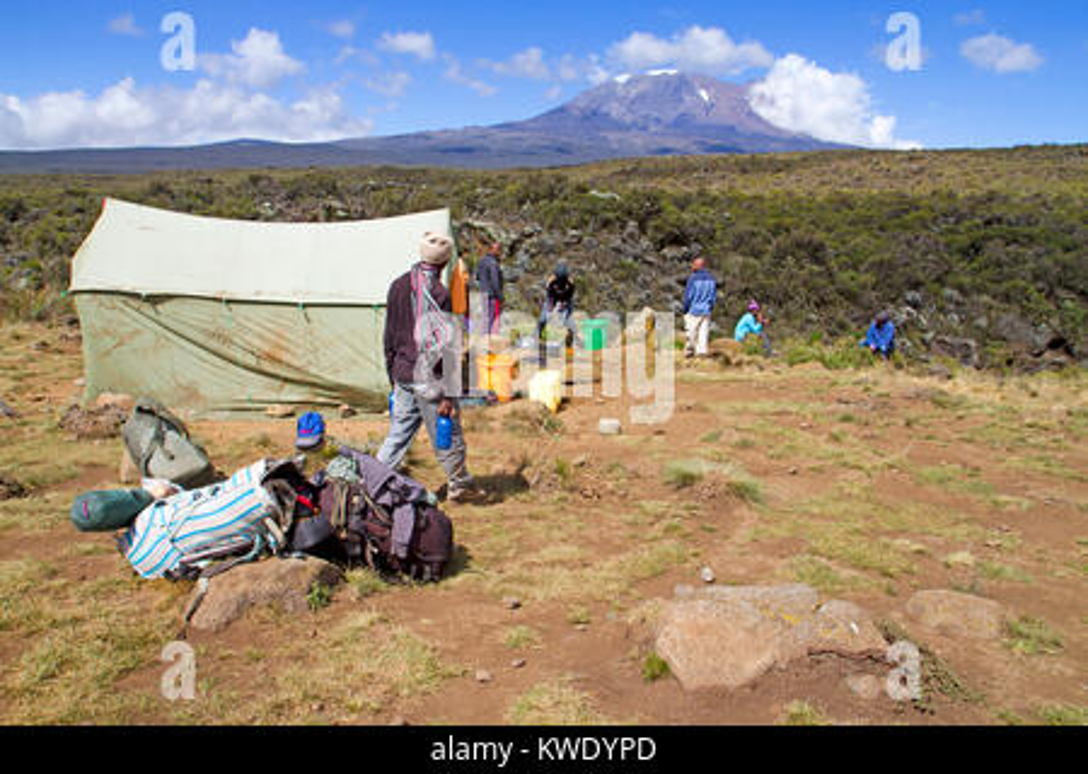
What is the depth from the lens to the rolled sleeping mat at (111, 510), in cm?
360.7
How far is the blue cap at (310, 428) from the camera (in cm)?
441.4
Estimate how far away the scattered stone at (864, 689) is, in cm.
285.7
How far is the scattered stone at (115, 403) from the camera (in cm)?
711.3
